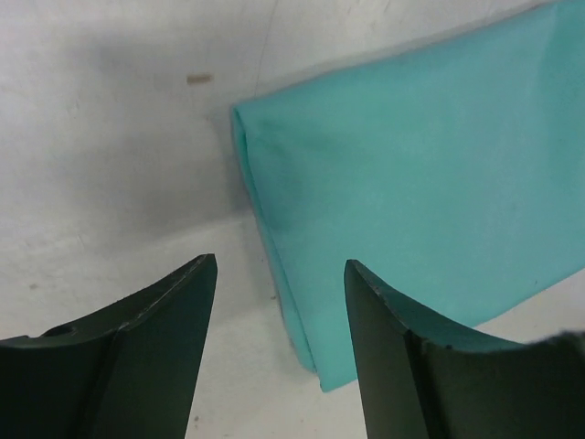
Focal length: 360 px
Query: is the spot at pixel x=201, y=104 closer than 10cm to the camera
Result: no
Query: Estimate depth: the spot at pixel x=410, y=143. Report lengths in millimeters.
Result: 203mm
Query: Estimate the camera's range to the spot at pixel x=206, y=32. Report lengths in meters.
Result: 0.159m
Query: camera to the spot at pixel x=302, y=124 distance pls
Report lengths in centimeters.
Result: 17.9cm
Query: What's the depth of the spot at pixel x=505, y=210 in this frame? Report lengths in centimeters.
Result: 24.6cm
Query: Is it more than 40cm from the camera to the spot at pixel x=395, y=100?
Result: no
